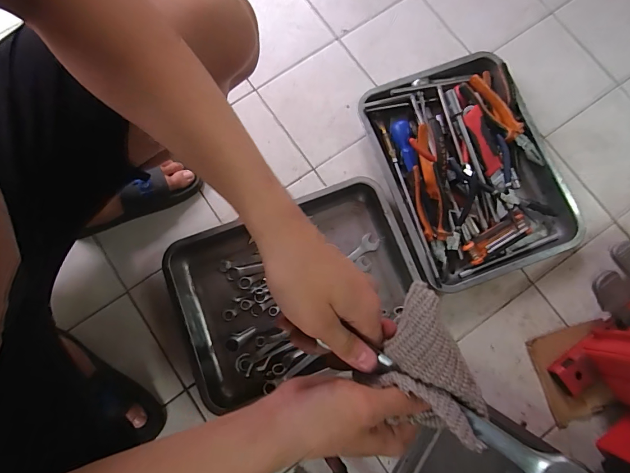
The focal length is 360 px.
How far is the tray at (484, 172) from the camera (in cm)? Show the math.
Edges: (431, 68), (512, 271)
Actual span ≈ 39.6 cm
Span in pixels = √((512 - 431)² + (271 - 68)²) = 219 px
Depth = focal length · actual span / span in pixels = 360 · 39.6 / 219 = 65.1 cm
